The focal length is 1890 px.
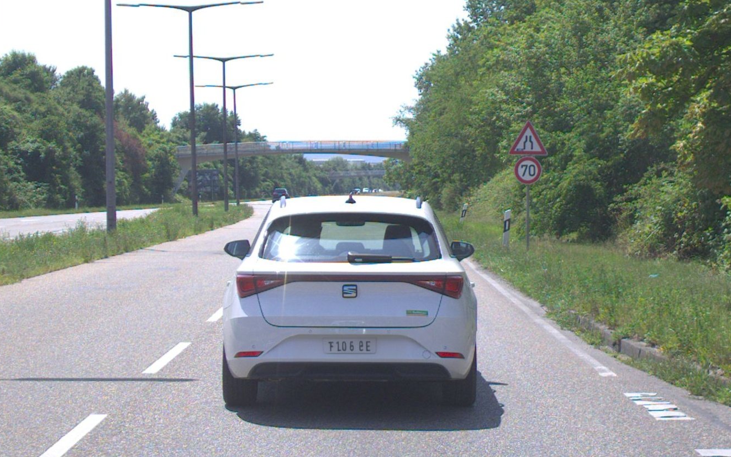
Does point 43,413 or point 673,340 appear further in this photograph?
point 673,340

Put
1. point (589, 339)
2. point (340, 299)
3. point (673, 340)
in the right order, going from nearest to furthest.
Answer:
point (340, 299) < point (673, 340) < point (589, 339)

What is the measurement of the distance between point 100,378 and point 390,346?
433 cm

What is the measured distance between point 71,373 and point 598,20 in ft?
126

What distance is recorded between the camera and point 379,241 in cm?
1173

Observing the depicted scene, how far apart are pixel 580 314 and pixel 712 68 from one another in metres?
3.34

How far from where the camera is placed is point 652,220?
46260 mm

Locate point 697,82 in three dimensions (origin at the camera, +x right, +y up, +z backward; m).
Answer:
(4.06, 1.78, -23.18)

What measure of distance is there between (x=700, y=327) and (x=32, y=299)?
11.3m

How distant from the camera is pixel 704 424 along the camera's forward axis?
1239 centimetres

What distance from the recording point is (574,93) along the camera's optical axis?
172ft

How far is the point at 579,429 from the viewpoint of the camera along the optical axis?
12034 millimetres

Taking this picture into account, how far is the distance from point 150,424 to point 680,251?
89.6ft

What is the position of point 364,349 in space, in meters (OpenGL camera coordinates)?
(0.00, -0.73, -11.56)

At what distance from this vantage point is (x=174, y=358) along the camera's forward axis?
16822 mm

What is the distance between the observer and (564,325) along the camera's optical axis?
21.2 metres

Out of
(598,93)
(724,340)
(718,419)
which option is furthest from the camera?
(598,93)

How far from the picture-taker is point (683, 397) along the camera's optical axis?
1396 centimetres

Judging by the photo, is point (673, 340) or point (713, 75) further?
point (713, 75)

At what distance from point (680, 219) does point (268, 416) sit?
27.0m

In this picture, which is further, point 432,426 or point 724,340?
point 724,340

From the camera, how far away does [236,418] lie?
1179cm

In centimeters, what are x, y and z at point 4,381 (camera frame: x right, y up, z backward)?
(-284, -119, -1493)
